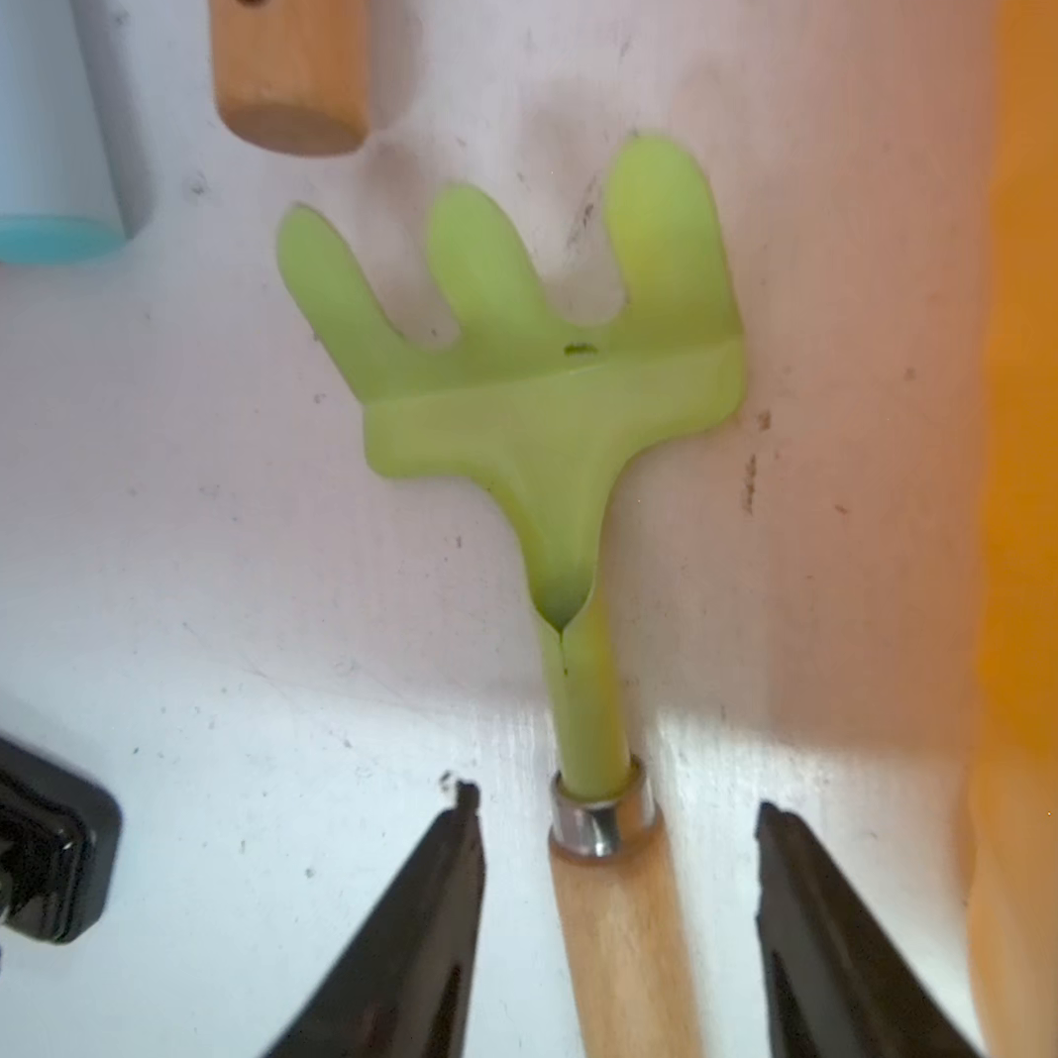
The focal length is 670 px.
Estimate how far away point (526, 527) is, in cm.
12.0
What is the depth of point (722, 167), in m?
0.11
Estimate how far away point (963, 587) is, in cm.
11.8
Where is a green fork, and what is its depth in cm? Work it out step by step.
Position in the image: (526, 407)
Endpoints: (489, 198), (619, 793)
Size in the image = √((619 - 489)² + (793 - 198)²) = 609 px
True size ≈ 10.2 cm
Depth = focal length × true size / size in the image = 670 × 10.2 / 609 = 11.2 cm
